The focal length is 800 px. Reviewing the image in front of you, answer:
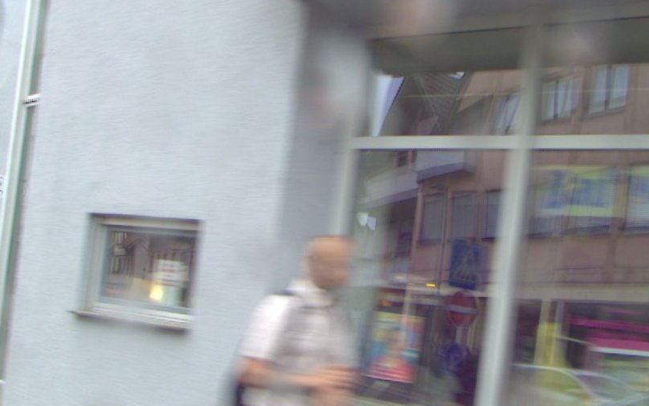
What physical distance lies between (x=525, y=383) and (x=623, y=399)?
8.57 ft

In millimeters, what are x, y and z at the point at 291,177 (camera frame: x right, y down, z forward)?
(-196, -144, 4921)

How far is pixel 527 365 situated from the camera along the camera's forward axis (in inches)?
274

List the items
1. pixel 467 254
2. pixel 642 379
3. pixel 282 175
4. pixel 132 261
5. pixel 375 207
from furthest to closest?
1. pixel 467 254
2. pixel 132 261
3. pixel 375 207
4. pixel 282 175
5. pixel 642 379

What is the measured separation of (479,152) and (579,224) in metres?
0.76

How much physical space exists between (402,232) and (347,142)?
3.46 metres

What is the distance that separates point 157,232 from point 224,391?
167cm

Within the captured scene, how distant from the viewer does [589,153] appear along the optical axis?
4455 millimetres

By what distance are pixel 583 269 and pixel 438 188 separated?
2.10 meters

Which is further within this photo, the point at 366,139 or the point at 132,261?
the point at 132,261

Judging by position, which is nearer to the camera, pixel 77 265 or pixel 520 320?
pixel 520 320

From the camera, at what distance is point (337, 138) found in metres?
5.22

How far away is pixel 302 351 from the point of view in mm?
3451

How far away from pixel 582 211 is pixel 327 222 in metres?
1.58

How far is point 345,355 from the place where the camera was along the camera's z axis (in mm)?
3646

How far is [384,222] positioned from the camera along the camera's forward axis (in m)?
5.51

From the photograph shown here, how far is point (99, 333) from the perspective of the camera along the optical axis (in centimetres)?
542

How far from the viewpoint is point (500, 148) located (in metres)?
4.69

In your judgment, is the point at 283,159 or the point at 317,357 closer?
the point at 317,357

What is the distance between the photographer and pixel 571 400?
14.6 feet

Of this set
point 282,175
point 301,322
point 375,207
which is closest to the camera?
point 301,322

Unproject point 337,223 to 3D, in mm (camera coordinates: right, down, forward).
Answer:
(81, 134, 5136)

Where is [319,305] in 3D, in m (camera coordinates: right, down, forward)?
(-0.02, 0.44, 3.56)
